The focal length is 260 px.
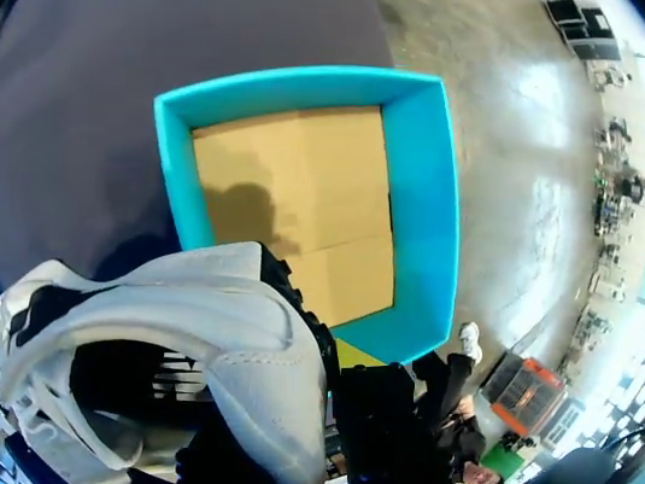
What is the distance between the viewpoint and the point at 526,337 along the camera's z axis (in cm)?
269.4

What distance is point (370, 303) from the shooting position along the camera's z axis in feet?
1.437

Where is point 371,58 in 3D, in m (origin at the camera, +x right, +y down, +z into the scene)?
(0.083, -0.300, 0.331)

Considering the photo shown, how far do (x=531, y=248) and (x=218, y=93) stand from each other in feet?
9.871

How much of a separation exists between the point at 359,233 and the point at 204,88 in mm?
300

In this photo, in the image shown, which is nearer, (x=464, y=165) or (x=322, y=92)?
(x=322, y=92)

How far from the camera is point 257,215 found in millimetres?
340

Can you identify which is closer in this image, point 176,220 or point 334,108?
point 176,220

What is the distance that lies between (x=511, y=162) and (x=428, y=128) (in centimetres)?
207.1

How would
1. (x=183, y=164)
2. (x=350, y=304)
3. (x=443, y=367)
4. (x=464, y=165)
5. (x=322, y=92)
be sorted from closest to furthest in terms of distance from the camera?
(x=183, y=164) < (x=322, y=92) < (x=350, y=304) < (x=443, y=367) < (x=464, y=165)

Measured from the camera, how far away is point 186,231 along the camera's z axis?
193 millimetres

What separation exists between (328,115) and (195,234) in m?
0.243

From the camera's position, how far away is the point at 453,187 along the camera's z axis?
0.269 m

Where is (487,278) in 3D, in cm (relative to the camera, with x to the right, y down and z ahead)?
(142.4, 30.3, 183.7)

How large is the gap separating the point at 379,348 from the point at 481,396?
3.501m

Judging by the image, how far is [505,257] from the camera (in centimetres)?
188.1

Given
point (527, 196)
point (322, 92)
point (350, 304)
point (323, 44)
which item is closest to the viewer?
point (322, 92)

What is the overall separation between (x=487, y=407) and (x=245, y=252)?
4142mm

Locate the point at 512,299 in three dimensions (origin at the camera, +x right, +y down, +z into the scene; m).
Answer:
(2.098, 0.620, 2.160)

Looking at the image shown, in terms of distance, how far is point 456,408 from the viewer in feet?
3.108

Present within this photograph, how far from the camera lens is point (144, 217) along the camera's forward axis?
0.289 meters

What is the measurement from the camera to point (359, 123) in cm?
34.8
